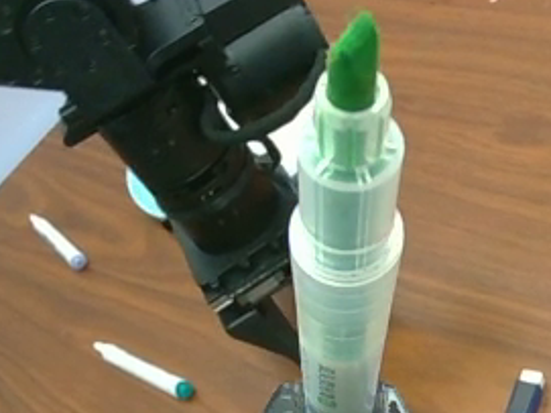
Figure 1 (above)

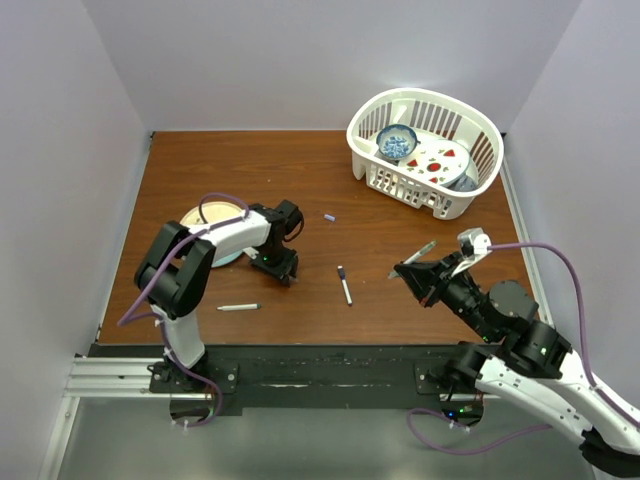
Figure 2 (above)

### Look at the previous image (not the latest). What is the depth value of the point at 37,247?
Approximately 73.5 centimetres.

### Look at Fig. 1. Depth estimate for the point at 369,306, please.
9.5 centimetres or so.

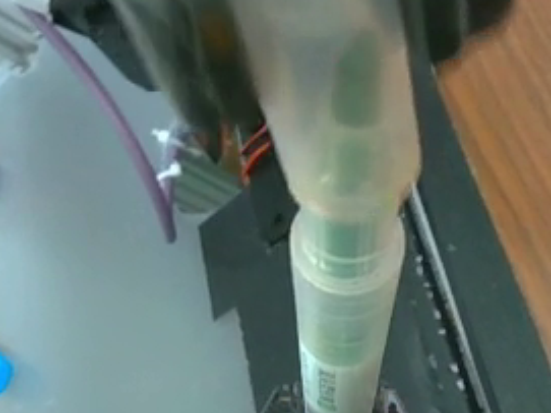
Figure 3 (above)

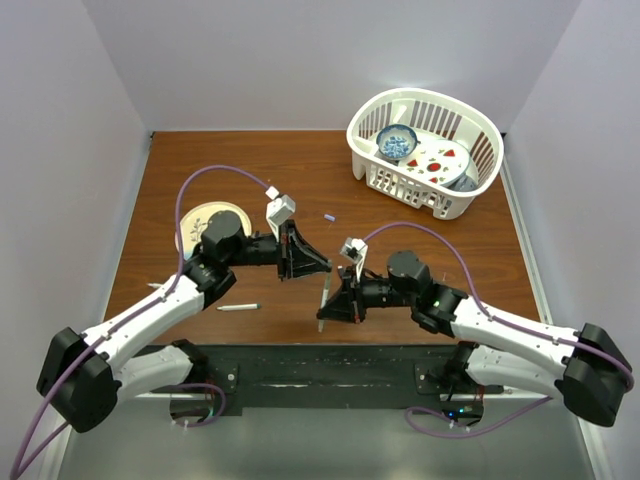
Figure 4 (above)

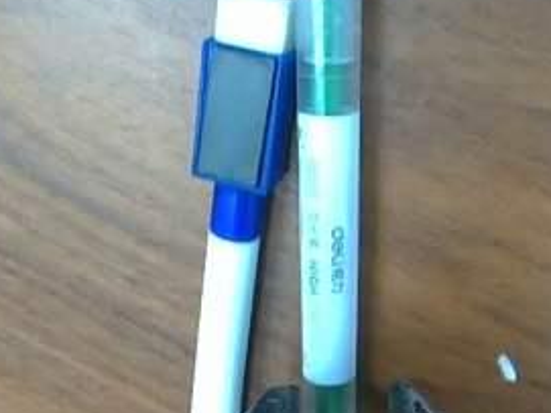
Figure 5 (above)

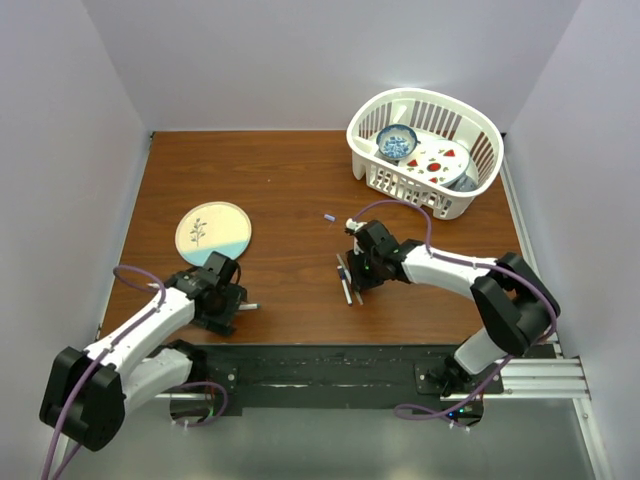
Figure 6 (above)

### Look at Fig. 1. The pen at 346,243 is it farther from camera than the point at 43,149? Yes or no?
No.

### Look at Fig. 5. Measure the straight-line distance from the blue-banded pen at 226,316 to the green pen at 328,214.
2.9 centimetres

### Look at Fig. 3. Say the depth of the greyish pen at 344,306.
I'd say 8.9 centimetres.

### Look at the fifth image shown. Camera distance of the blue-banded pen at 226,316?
The depth is 14.5 centimetres.

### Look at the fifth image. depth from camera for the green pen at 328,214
It's 13.1 centimetres away.

